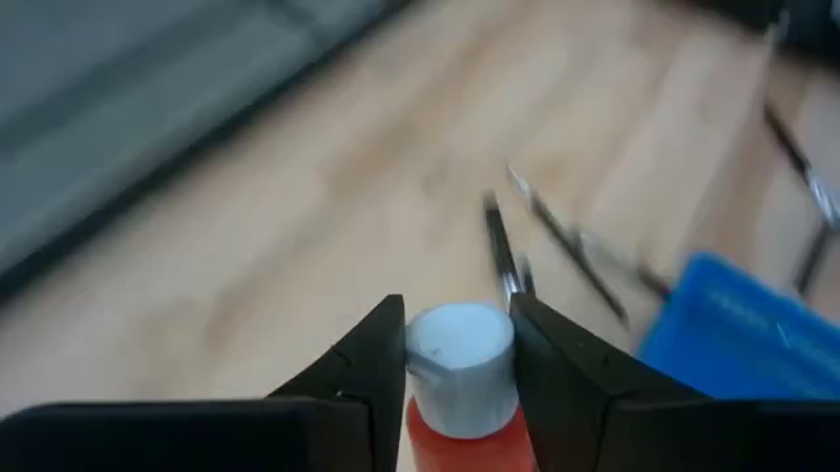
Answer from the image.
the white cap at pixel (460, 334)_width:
2.1 cm
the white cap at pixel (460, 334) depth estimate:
9.1 cm
